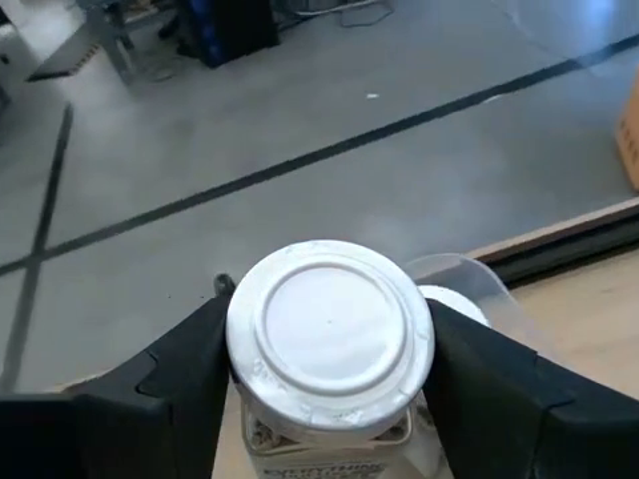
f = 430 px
**Does the white lid @ [330, 326] fit in 2.9 cm of space side to side?
A: No B: Yes**
A

**Depth of the white lid @ [330, 326] from the viewer?
A: 9.1 cm B: 18.5 cm**
A

